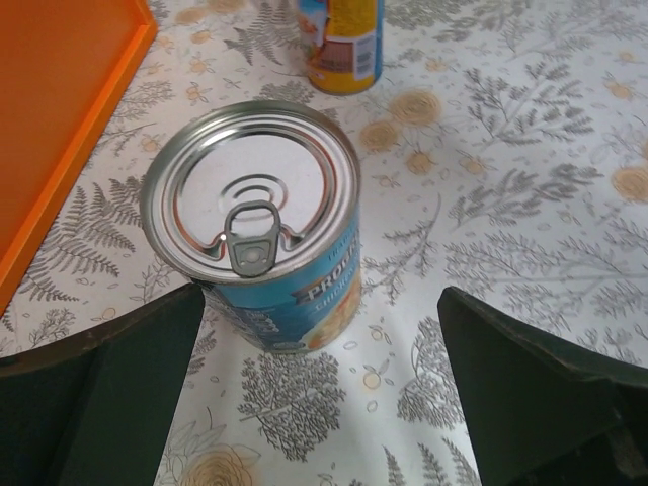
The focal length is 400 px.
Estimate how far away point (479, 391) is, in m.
0.113
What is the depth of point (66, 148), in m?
0.301
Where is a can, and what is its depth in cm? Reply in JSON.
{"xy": [340, 30], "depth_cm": 27.2}
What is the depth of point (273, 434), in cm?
21.0
